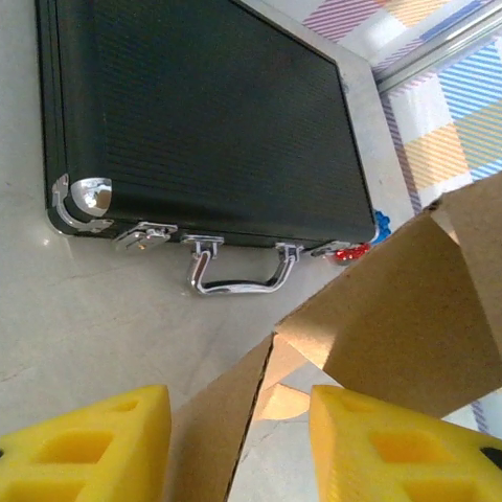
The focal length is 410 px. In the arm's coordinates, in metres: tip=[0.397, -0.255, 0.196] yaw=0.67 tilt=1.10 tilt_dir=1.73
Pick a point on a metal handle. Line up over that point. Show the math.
Metal handle: at (205, 246)
Where the gripper would land: (241, 407)
Error right in the picture ≈ 0.096 m (measured parallel to the ground, though from here the point appears left of the landing spot)
Error up in the picture ≈ 0.121 m
Picture right, in the arm's axes = (cos(yaw), sin(yaw)) = (cos(0.67), sin(0.67)) = (0.784, 0.621)
Picture up, in the arm's axes = (-sin(yaw), cos(yaw)) = (-0.621, 0.784)
Move = error right × picture right + error up × picture up = 0.096 × (0.784, 0.621) + 0.121 × (-0.621, 0.784) = (0.000, 0.154) m
New position = tip + move = (0.397, -0.255) + (0.000, 0.154) = (0.397, -0.101) m
Length of the move = √(0.000² + 0.154²) = 0.154 m
Already lined up (within 0.02 m)? 0.154 ≥ 0.02, so no
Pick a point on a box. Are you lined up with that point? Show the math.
Box: at (386, 332)
Where the gripper would land: (241, 407)
Error right in the picture ≈ 0.018 m
Error up in the picture ≈ 0.015 m
Picture right, in the arm's axes = (cos(yaw), sin(yaw)) = (cos(0.67), sin(0.67)) = (0.784, 0.621)
Picture up, in the arm's axes = (-sin(yaw), cos(yaw)) = (-0.621, 0.784)
Move = error right × picture right + error up × picture up = 0.018 × (0.784, 0.621) + 0.015 × (-0.621, 0.784) = (0.005, 0.023) m
New position = tip + move = (0.397, -0.255) + (0.005, 0.023) = (0.402, -0.232) m
Length of the move = √(0.005² + 0.023²) = 0.024 m
Lined up (within 0.02 m)? 0.024 ≥ 0.02, so no
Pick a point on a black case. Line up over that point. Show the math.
Black case: at (196, 119)
Where the gripper would land: (241, 407)
Error right in the picture ≈ 0.053 m (measured parallel to the ground, though from here the point appears left of the landing spot)
Error up in the picture ≈ 0.183 m
Picture right, in the arm's axes = (cos(yaw), sin(yaw)) = (cos(0.67), sin(0.67)) = (0.784, 0.621)
Picture up, in the arm's axes = (-sin(yaw), cos(yaw)) = (-0.621, 0.784)
Move = error right × picture right + error up × picture up = 0.053 × (0.784, 0.621) + 0.183 × (-0.621, 0.784) = (-0.072, 0.176) m
New position = tip + move = (0.397, -0.255) + (-0.072, 0.176) = (0.325, -0.079) m
Length of the move = √((-0.072)² + 0.176²) = 0.190 m
Already lined up (within 0.02 m)? 0.190 ≥ 0.02, so no
